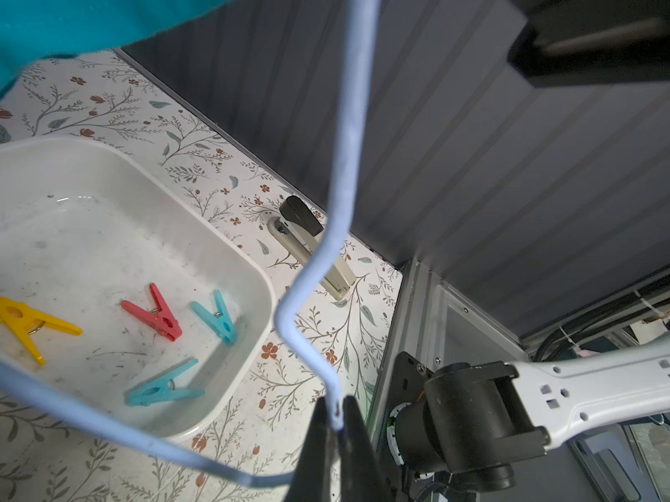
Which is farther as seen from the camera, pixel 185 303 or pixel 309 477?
pixel 185 303

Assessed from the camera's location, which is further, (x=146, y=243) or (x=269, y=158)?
(x=269, y=158)

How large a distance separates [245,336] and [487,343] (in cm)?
43.8

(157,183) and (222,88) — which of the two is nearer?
(157,183)

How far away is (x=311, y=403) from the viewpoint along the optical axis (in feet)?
1.00

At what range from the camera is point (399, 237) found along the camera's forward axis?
0.55 m

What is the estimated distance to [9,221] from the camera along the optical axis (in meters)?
0.24

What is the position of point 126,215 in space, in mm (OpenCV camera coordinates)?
(-220, -35, 298)

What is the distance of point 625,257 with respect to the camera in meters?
0.43

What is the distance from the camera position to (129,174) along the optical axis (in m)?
0.27

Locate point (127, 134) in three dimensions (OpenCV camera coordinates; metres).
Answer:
(-0.293, -0.155, 0.398)

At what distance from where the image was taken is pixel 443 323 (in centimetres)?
48.8

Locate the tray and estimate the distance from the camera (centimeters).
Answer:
(255, 270), 28.7 centimeters

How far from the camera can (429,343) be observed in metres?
0.45

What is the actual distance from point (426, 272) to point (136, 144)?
20.32 inches

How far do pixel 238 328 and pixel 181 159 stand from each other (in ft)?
0.88

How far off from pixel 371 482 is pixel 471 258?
523mm

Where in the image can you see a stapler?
[311,247]

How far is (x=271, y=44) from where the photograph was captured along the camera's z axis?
1.494 ft
